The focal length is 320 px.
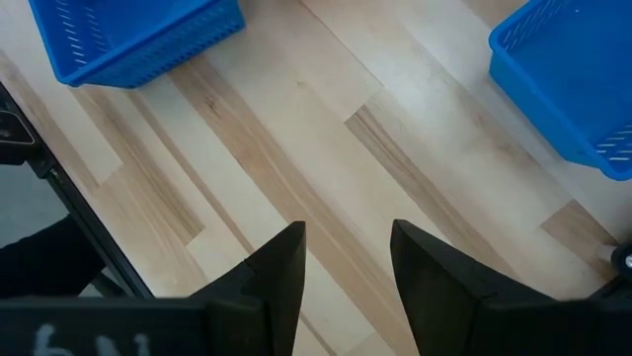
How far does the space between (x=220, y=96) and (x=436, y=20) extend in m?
0.19

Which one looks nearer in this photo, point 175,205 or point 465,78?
point 465,78

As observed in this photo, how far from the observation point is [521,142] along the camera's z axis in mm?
242

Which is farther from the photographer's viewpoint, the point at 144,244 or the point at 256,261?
the point at 144,244

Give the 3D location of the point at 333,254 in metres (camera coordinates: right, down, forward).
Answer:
(0.010, 0.062, 0.268)

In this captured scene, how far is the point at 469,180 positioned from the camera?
0.815ft

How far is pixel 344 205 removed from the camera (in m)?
0.27

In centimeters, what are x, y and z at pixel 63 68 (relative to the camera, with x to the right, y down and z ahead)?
(-19.8, -8.5, 24.6)

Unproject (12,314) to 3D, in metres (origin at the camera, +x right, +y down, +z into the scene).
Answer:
(-0.034, 0.015, 0.036)

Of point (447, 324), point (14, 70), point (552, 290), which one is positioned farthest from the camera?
point (14, 70)

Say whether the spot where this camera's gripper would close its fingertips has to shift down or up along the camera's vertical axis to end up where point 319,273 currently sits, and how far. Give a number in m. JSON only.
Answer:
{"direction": "down", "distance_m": 0.060}

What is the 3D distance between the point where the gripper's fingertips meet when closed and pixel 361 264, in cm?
16.4

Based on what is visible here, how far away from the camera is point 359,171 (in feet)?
0.87

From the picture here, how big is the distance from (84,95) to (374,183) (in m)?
0.29

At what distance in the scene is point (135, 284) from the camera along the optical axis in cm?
30.2

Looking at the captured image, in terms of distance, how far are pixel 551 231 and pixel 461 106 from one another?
0.12 meters

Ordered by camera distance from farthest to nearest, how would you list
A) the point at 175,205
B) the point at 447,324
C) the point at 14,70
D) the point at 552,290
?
the point at 14,70 > the point at 175,205 > the point at 552,290 > the point at 447,324

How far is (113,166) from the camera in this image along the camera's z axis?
307 millimetres

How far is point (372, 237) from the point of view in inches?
10.31

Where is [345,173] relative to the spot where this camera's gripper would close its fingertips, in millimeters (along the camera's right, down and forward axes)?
(10, -23, 157)

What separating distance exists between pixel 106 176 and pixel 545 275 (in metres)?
0.39

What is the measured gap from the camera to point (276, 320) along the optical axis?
0.07 metres

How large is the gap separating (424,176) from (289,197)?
111 millimetres

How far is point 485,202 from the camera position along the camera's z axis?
0.808 ft

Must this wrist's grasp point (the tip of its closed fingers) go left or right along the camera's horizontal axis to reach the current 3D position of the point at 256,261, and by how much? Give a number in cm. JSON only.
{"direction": "left", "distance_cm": 2.6}

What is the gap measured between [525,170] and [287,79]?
202 millimetres
